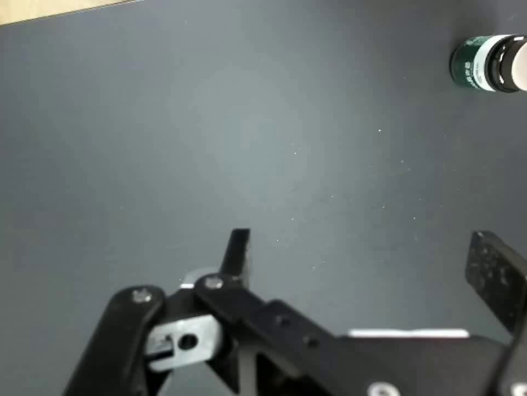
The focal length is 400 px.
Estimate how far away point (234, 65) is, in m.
0.494
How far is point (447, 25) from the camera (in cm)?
52.5
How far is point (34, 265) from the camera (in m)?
0.531
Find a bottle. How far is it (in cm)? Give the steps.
Pixel: (503, 62)
Opposite edges: (504, 34), (504, 92)
Size in pixels = 92 - 34 = 58 px
Physical size ≈ 6.4 cm
Distance from the camera = focal length · physical size / size in pixels = 400 · 6.4 / 58 = 44.1 cm
